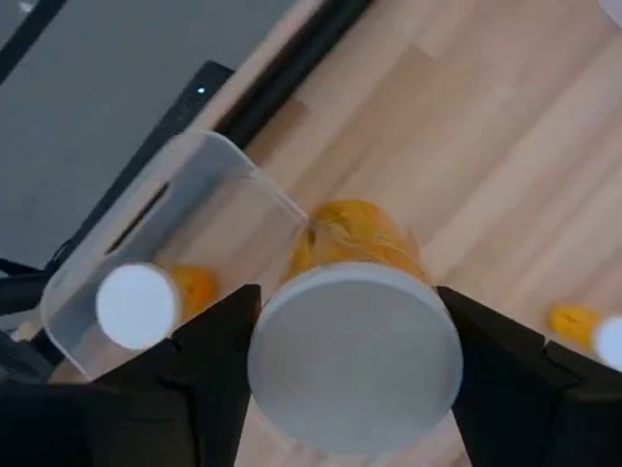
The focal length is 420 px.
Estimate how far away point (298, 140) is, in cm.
27.7
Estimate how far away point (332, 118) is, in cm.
27.4
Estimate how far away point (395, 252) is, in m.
0.091
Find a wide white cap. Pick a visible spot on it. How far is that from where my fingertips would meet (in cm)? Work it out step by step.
Where the fingertips would meet: at (350, 311), depth ≈ 11.0 cm
Wide white cap: at (355, 362), depth ≈ 8.3 cm
Ahead = object depth − fingertip depth = 8.3 − 11.0 = -2.7 cm
Right of the fingertips ≈ -0.1 cm
Down from the fingertips ≈ 0.6 cm
Total distance = √(ahead² + right² + down²) = √((-2.7)² + (-0.1)² + 0.6²) = 2.8 cm
